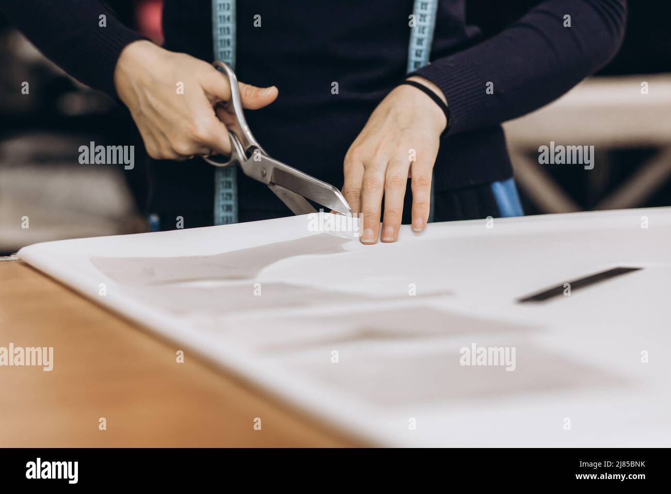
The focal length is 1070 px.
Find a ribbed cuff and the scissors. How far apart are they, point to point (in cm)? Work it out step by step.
Ribbed cuff: pixel (457, 90), depth ~ 110.8 cm
Scissors: pixel (267, 165), depth ~ 105.0 cm
Difference in the image plane ~ 21.0 cm
Depth difference = 110.8 - 105.0 = 5.8 cm
Straight-line distance = sqrt(difference in the image plane**2 + depth difference**2) = sqrt(21.0**2 + 5.8**2) = 21.8 cm
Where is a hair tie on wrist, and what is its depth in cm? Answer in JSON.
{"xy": [435, 99], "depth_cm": 109.7}
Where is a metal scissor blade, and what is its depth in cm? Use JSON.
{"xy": [295, 182], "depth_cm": 102.0}
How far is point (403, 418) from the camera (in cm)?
61.3
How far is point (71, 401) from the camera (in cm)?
64.9
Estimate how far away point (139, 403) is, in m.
0.64
